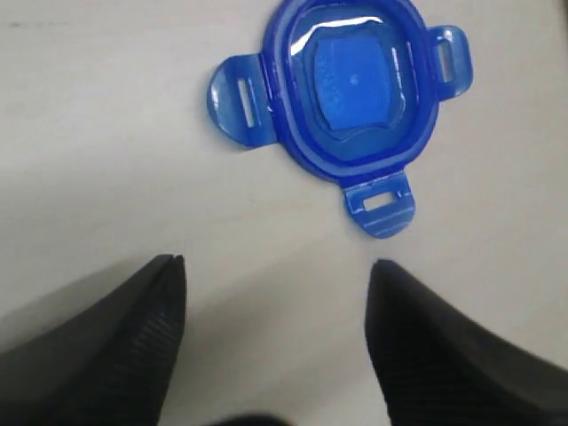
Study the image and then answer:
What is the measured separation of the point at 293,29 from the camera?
0.553 ft

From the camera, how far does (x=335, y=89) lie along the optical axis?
179 millimetres

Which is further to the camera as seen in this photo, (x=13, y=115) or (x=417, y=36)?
(x=417, y=36)

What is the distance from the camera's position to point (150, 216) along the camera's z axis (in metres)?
0.151

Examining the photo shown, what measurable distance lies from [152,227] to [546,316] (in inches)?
8.63

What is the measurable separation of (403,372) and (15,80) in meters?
0.136

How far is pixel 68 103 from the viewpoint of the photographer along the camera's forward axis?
140 mm

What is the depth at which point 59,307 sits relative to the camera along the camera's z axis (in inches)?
5.47

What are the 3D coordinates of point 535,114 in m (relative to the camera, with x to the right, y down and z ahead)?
(0.137, -0.043, 0.238)

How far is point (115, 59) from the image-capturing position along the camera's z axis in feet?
0.479

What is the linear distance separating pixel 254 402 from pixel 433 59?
167 mm

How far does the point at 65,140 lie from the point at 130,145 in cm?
2.0

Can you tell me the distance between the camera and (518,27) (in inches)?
9.13

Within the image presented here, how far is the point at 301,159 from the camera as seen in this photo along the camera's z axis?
0.564 feet

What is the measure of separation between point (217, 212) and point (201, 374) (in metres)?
0.058

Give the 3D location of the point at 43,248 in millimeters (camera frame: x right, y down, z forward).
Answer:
(-74, 17, 137)

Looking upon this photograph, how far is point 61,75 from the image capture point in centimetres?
13.9

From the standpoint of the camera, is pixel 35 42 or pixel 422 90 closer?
pixel 35 42

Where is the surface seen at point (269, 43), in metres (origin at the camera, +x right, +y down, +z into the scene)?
(-0.005, -0.057, 0.165)

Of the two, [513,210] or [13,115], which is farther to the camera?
[513,210]

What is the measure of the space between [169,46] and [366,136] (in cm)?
8.7
